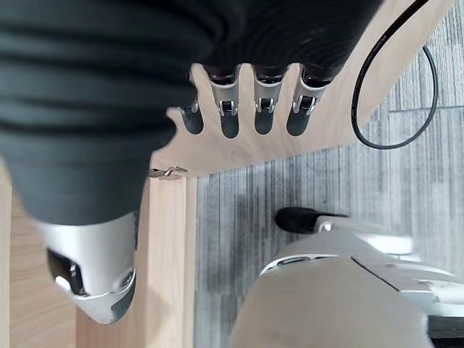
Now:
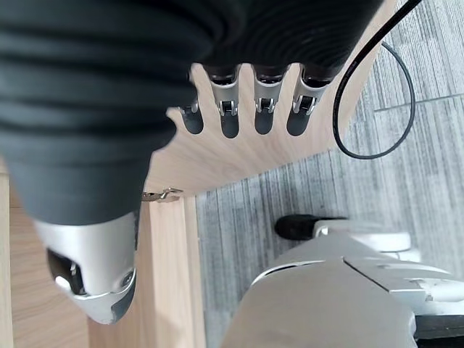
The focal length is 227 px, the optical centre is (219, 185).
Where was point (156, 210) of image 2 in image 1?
[157, 187]
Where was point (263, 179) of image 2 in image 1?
[269, 168]
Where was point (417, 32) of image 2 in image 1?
[443, 36]
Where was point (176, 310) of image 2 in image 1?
[168, 288]
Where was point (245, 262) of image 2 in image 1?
[241, 248]
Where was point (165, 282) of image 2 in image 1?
[160, 260]
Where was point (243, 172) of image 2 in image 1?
[250, 158]
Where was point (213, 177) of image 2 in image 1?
[220, 161]
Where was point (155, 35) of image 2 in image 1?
on the gripper
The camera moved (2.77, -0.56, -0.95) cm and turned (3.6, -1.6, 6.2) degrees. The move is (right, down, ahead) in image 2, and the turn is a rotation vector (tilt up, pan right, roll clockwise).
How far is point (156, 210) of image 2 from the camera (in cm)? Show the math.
Match in image 1: (157, 187)
Lens distortion: small
Without the rotation = (157, 187) rotated by (-3.6, 1.6, -6.2) degrees = (165, 208)
Shift in x = 165 − 156 = 9 px, too small to triangulate
Estimated depth ≈ 65.4 cm
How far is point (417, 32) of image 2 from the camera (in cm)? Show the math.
Match in image 1: (443, 36)
Lens distortion: too large to triangulate
Estimated depth ≈ 54.6 cm
